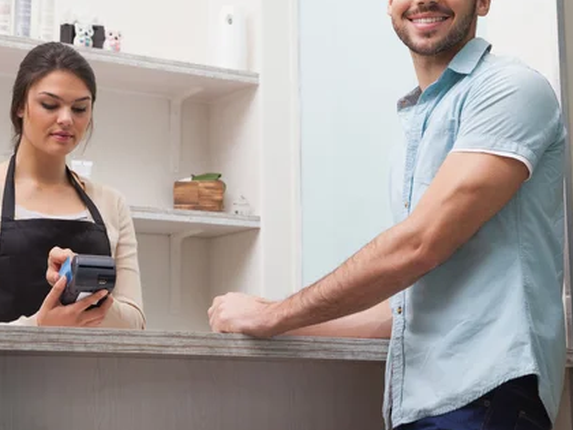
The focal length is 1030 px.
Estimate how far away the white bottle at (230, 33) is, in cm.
340.2
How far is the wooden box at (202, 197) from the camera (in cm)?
337.7
